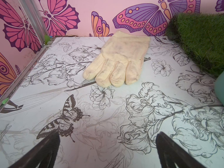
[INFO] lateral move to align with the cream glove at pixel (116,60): right 0.024 m
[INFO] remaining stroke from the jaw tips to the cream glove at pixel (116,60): 0.213 m
